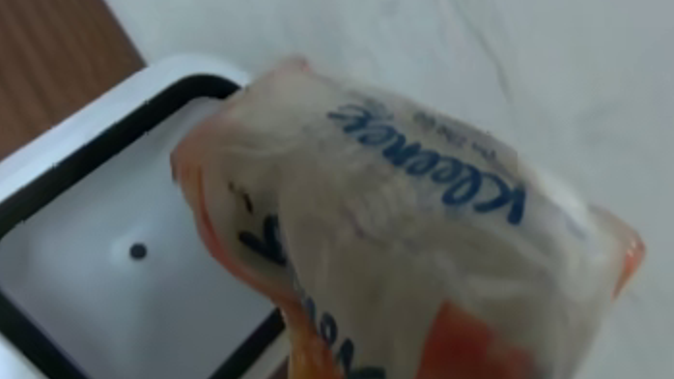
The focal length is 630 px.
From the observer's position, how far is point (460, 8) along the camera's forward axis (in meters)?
0.199

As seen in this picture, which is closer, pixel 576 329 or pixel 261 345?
pixel 576 329

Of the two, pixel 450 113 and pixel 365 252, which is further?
pixel 450 113

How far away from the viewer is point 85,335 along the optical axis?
0.161m

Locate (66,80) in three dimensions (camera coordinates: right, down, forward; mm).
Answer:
(-102, -42, 253)

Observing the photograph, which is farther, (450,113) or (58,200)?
(450,113)

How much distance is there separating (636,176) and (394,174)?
14.3 cm

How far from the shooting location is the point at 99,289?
16.4 centimetres

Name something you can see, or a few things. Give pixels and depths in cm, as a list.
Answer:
- scanner (97, 298): 16.4 cm

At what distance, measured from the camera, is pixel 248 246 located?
0.097m

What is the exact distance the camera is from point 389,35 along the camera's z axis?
21.5 cm

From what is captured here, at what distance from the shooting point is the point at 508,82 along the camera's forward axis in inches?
7.93

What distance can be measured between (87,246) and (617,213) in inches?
6.30

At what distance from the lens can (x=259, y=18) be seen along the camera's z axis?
24.2cm

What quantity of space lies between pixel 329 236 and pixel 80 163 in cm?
9.9

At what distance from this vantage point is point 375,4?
8.37 inches

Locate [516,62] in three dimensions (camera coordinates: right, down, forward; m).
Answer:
(0.059, -0.041, 0.197)
